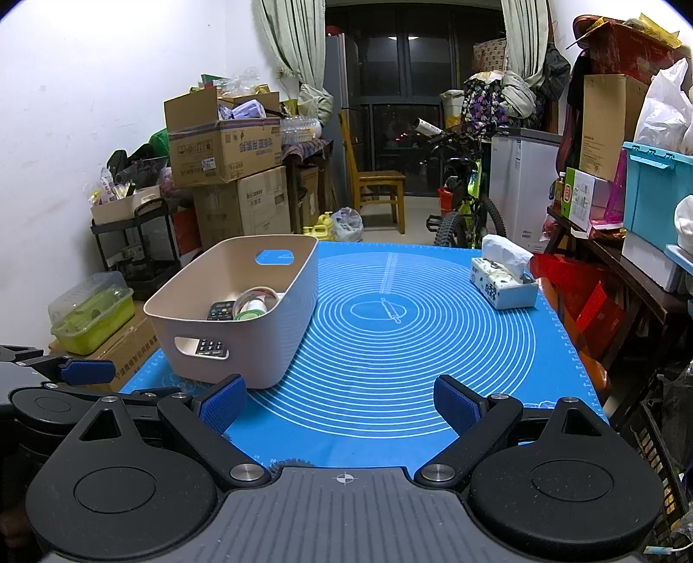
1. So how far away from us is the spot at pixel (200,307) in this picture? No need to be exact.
Approx. 52 centimetres.
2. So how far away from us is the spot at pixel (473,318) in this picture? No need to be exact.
Approx. 53 centimetres.
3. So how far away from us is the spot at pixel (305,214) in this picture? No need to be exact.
Approx. 186 centimetres.
